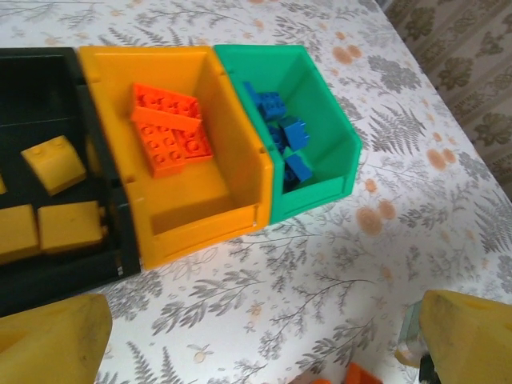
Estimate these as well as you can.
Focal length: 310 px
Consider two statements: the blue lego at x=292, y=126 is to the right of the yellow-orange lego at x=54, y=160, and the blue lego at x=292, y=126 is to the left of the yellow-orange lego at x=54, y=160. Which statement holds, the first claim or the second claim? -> the first claim
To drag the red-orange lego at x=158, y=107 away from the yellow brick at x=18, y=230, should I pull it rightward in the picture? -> yes
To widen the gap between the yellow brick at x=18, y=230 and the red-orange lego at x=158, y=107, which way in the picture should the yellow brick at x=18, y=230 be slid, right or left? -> left
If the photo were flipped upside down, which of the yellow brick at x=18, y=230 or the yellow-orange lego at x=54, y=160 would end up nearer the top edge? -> the yellow brick
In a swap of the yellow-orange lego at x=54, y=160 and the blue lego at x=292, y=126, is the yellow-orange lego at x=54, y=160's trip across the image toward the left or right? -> right
